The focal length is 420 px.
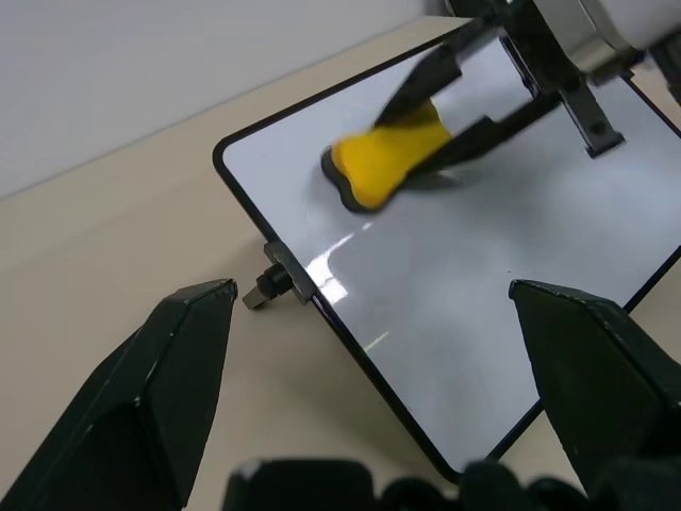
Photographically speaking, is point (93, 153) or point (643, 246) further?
point (93, 153)

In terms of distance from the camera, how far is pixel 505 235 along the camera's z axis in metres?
0.221

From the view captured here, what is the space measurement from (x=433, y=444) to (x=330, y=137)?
0.502 feet

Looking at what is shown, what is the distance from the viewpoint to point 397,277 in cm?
20.0

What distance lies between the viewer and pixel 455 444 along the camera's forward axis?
17.9cm

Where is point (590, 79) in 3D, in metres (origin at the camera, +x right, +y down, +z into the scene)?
(0.100, -0.072, 0.166)

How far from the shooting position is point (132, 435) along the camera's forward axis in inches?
2.40

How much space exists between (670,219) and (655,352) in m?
0.243

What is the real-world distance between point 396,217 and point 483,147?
5.2cm

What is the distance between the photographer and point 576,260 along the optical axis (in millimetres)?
225

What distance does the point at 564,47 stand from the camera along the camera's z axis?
0.467ft

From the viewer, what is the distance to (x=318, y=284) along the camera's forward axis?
0.625 ft

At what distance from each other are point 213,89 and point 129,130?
119 mm

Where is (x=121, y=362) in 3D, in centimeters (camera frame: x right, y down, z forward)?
(-3.4, 1.6, 6.4)

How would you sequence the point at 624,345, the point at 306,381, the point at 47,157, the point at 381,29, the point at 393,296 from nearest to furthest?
the point at 624,345
the point at 393,296
the point at 306,381
the point at 47,157
the point at 381,29

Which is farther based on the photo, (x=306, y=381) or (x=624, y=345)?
(x=306, y=381)

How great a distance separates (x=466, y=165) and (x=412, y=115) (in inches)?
1.79

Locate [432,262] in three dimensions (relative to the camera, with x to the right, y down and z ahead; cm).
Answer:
(4.5, 0.2, 20.6)

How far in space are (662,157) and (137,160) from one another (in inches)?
19.76

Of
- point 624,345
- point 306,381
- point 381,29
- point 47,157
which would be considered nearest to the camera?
point 624,345

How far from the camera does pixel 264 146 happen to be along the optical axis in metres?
0.206

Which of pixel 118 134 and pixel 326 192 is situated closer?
pixel 326 192

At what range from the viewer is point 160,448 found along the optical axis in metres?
0.063
